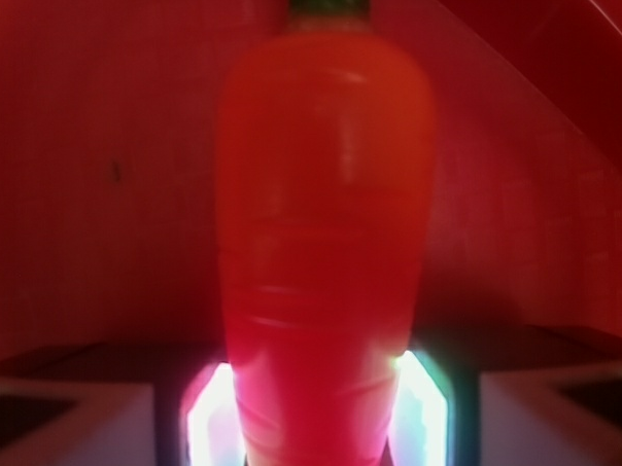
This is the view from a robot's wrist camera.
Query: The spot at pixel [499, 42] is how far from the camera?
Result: The scene depth at the spot at pixel [499, 42] is 6.8 centimetres.
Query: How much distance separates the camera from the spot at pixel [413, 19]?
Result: The camera sees the spot at pixel [413, 19] at a depth of 6.7 centimetres.
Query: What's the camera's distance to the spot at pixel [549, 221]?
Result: Measured from the camera, the spot at pixel [549, 221] is 7.4 centimetres away.
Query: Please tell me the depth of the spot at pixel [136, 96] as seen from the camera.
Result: The scene depth at the spot at pixel [136, 96] is 6.6 centimetres.
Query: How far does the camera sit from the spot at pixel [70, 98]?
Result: Seen from the camera, the spot at pixel [70, 98] lies at a depth of 6.5 centimetres.
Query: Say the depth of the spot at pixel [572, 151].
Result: The depth of the spot at pixel [572, 151] is 7.2 centimetres.
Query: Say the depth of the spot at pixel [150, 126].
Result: The spot at pixel [150, 126] is at a depth of 6.7 centimetres.
